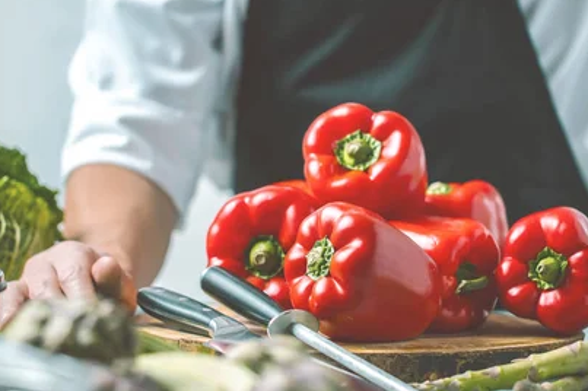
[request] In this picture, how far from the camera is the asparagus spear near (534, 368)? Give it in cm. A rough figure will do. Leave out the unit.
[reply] 116
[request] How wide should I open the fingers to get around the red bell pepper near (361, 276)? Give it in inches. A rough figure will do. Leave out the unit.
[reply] 4
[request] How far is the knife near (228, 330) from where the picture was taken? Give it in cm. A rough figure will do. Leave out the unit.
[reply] 121
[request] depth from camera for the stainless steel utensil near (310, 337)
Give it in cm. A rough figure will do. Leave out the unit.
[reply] 119
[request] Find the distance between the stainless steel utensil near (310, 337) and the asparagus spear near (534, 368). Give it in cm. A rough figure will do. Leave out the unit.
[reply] 16
